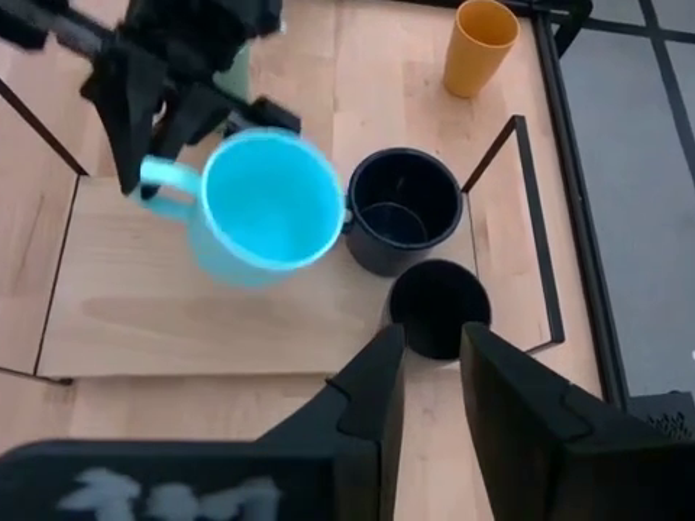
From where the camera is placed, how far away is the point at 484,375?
0.274 feet

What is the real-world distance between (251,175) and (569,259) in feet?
1.36

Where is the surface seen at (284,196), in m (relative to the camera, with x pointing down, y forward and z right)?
(-0.043, 0.319, -0.042)

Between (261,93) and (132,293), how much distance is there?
0.30 metres

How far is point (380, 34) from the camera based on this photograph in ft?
2.15

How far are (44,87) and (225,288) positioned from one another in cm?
34.7

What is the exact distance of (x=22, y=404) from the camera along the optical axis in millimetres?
442

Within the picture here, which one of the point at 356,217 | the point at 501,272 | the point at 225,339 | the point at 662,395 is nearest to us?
the point at 356,217

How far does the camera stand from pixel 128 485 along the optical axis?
0.04m

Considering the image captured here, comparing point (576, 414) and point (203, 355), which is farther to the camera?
point (203, 355)

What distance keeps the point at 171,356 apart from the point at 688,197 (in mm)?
1896

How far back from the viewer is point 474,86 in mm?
602

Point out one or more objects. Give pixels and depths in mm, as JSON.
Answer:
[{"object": "dark mug", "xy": [403, 213], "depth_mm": 501}]

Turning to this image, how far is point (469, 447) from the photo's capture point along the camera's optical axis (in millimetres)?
459

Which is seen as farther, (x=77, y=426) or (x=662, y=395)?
(x=662, y=395)

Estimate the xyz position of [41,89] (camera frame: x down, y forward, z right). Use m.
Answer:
(-0.198, 0.568, -0.352)

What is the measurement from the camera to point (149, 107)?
0.893 feet

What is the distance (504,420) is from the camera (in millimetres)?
74
